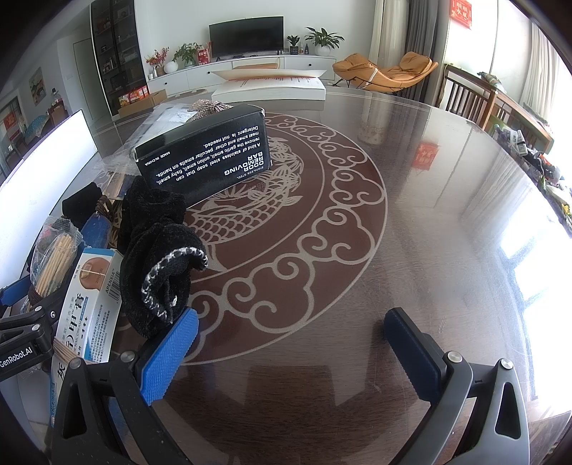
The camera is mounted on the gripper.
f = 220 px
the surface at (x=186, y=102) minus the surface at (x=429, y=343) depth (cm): 29.0
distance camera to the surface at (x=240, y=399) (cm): 8.8
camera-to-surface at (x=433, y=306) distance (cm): 11.4
